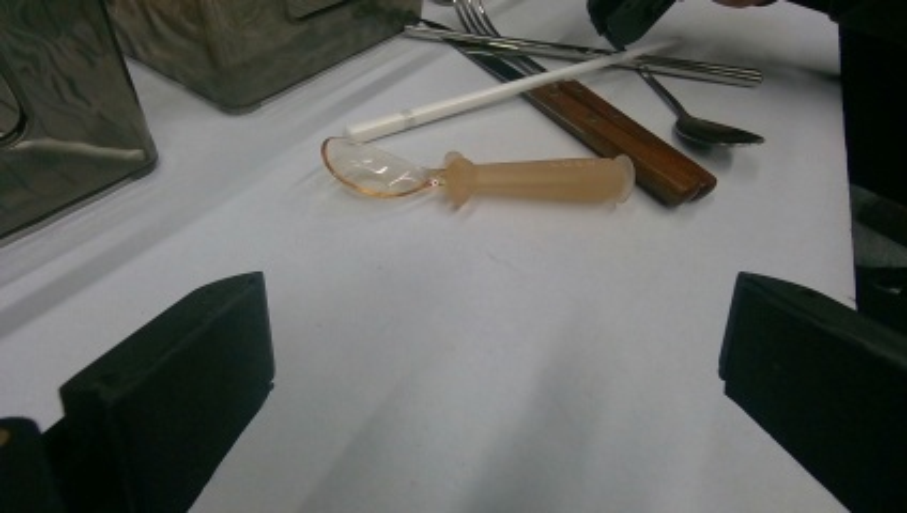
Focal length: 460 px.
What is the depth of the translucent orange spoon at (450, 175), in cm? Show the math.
Real size ≈ 12.7 cm
Endpoints: (329, 167), (632, 188)
Size in pixels = √((632 - 329)² + (188 - 167)²) = 304 px
Distance from the camera = focal length · real size / size in pixels = 460 · 12.7 / 304 = 19.2 cm
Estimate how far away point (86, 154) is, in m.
0.15
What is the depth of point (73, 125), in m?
0.15
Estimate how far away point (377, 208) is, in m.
0.18
